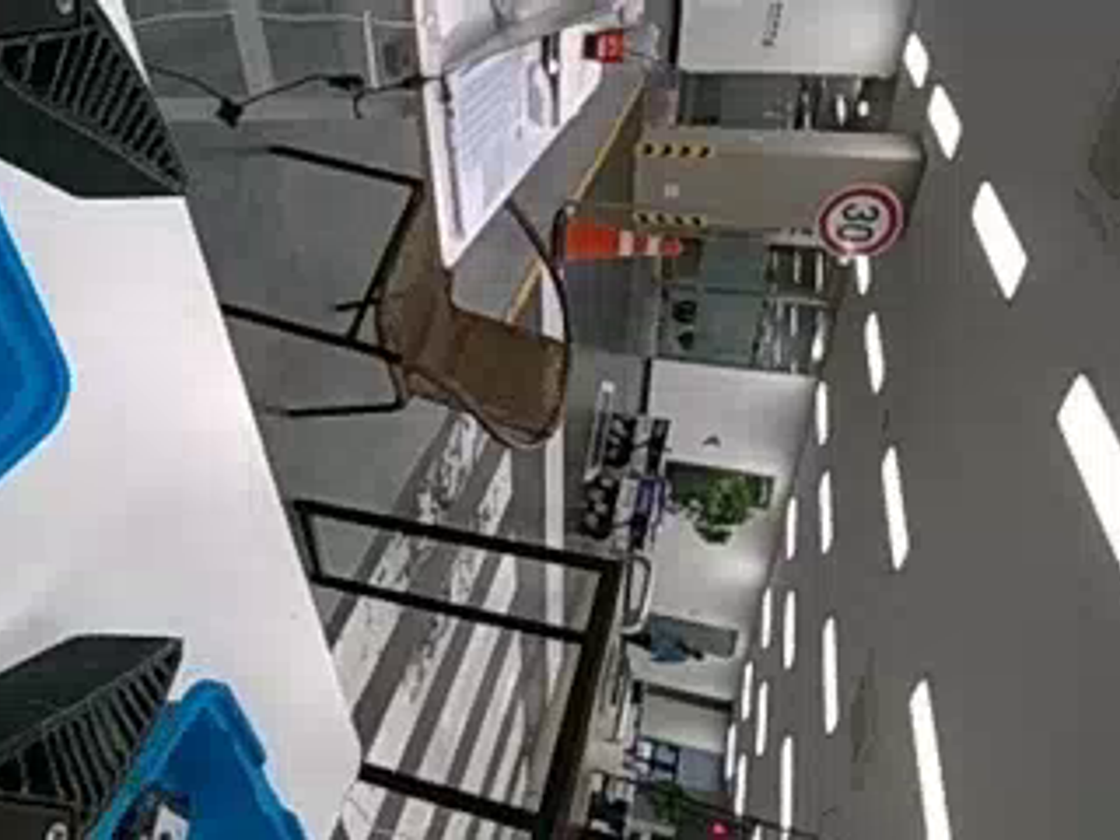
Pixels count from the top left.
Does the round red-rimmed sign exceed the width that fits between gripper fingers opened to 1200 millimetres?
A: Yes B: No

B: No

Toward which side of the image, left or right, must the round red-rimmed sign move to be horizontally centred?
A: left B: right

A: left

